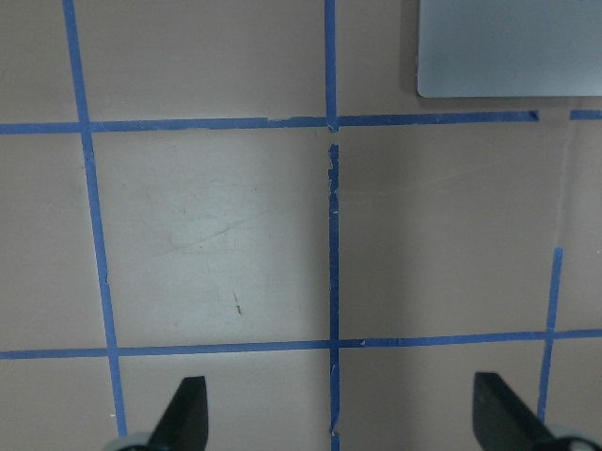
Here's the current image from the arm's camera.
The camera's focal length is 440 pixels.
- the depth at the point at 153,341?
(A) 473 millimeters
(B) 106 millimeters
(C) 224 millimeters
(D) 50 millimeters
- (A)
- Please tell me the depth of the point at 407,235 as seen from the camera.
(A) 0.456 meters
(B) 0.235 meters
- (A)
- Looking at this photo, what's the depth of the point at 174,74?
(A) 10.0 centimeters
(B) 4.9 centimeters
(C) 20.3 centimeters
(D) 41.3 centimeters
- (D)
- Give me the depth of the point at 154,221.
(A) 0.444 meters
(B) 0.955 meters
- (A)
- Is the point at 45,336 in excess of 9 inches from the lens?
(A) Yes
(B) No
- (A)
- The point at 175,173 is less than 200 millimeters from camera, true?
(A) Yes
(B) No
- (B)
